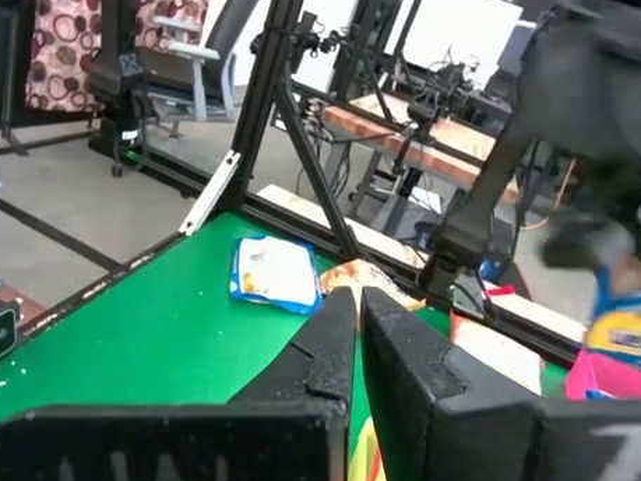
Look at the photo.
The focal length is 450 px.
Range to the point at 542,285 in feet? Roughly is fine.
10 ft
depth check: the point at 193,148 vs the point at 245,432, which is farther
the point at 193,148
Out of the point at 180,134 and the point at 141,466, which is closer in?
the point at 141,466
